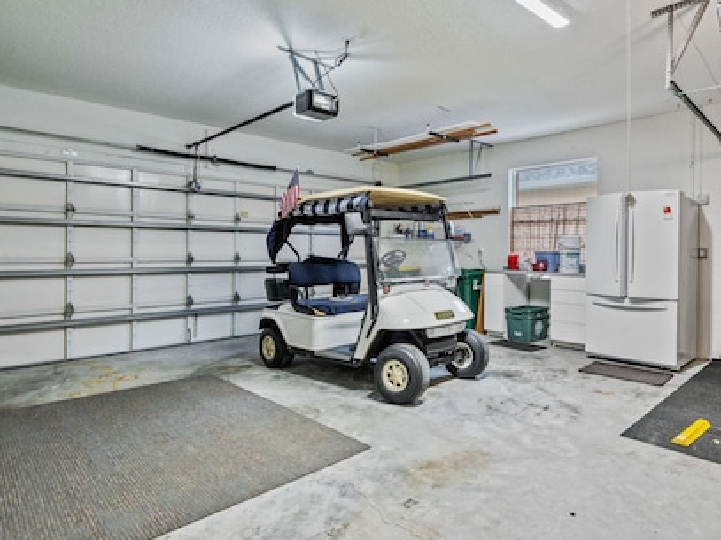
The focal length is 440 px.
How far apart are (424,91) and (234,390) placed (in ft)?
12.6

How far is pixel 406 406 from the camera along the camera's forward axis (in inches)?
152

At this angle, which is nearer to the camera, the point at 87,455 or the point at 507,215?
the point at 87,455

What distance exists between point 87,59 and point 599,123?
6218mm

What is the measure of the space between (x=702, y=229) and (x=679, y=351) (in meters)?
1.72

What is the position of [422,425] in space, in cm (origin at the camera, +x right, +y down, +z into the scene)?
(51, 119, 342)

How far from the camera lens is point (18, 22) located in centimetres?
405

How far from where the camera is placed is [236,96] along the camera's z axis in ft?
18.4

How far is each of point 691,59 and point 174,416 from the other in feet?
18.6

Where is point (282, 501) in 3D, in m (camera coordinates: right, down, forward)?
(-0.38, 1.24, 2.54)

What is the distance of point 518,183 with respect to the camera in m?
7.22

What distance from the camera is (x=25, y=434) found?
12.3ft

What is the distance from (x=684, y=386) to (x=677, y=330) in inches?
30.0

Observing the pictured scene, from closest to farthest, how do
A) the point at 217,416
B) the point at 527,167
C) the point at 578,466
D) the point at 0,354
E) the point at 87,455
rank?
the point at 578,466 < the point at 87,455 < the point at 217,416 < the point at 0,354 < the point at 527,167

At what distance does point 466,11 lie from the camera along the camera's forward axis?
10.6ft

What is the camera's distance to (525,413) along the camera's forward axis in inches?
140

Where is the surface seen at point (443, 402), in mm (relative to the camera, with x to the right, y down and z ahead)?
(772, 1167, 3891)

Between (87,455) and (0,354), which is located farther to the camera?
(0,354)

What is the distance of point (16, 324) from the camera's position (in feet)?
19.3

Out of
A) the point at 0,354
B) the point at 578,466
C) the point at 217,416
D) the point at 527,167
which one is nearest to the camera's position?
the point at 578,466

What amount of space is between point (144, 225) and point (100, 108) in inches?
61.9

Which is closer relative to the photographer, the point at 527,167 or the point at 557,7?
the point at 557,7

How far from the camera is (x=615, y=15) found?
10.1 ft
